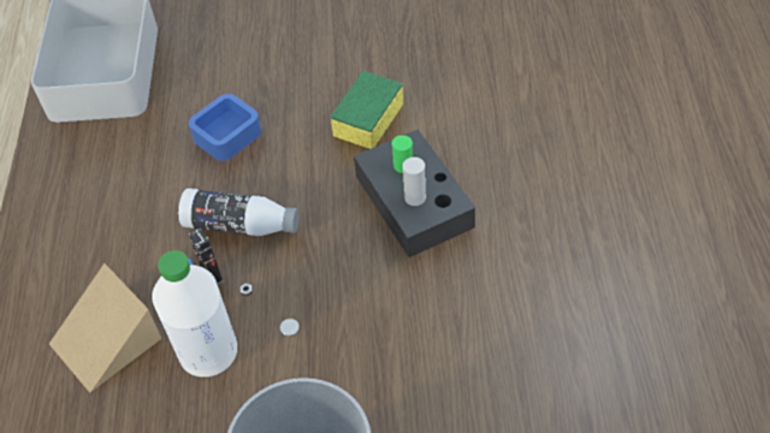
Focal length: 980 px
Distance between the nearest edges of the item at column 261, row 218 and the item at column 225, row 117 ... 0.076m
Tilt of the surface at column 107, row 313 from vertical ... 57 deg
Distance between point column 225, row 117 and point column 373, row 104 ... 0.207m
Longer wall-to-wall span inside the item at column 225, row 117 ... 0.061m
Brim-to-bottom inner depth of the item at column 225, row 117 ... 0.024m
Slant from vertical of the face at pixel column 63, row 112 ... 0 deg
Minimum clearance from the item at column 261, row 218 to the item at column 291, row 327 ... 0.113m
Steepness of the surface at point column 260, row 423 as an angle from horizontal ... 90 deg
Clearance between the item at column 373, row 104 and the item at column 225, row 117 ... 0.099m
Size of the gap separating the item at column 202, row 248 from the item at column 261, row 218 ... 0.045m
